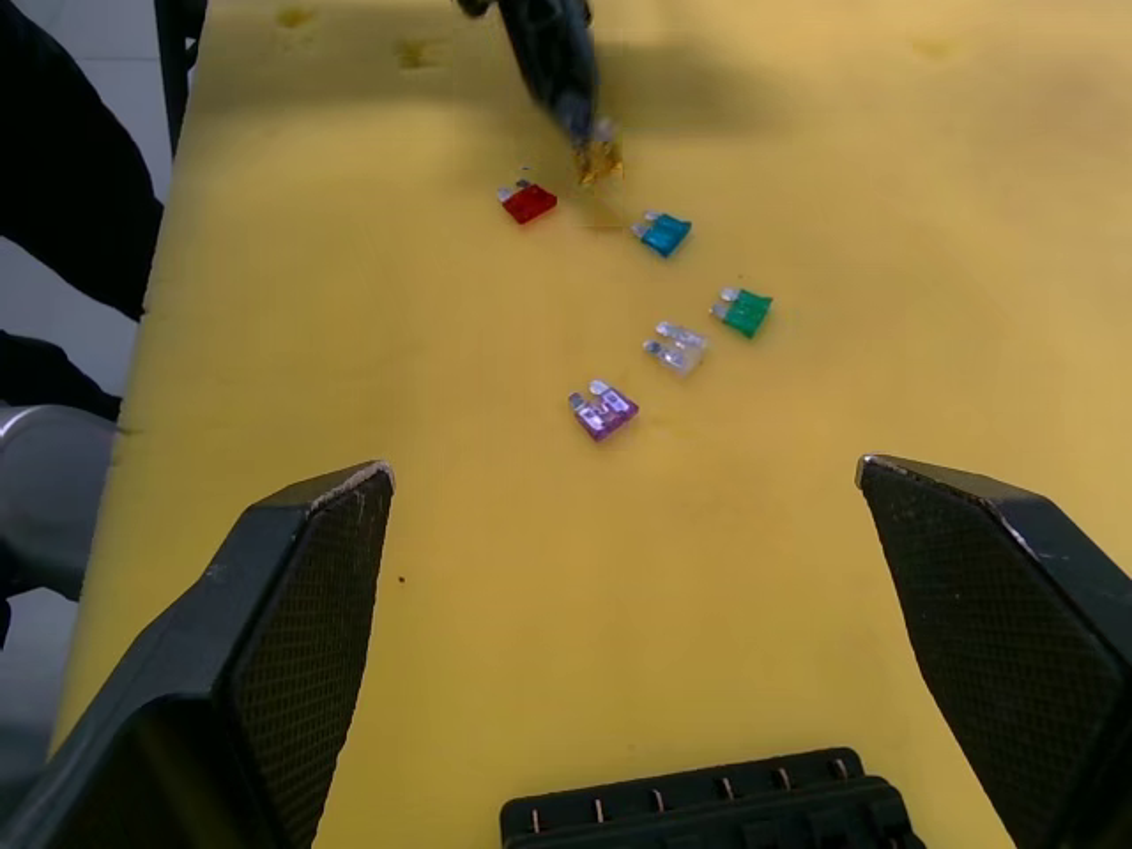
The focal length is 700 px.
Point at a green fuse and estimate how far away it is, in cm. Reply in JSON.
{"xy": [745, 310], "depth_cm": 25.1}
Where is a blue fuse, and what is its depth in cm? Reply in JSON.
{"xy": [665, 230], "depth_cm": 26.5}
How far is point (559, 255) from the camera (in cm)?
25.9
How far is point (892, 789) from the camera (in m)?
0.16
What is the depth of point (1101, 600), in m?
0.06
